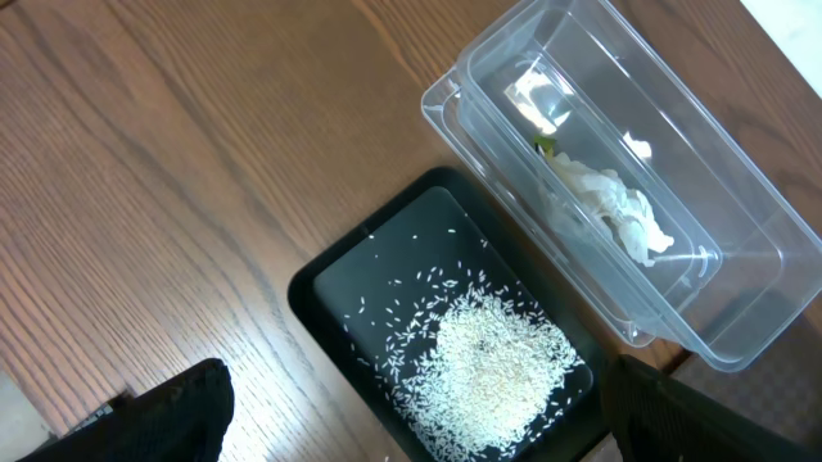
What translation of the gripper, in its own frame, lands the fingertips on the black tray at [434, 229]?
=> right: 0.019 metres; down: 0.102 metres; forward: 0.290 metres
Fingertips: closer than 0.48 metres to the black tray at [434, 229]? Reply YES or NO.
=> YES
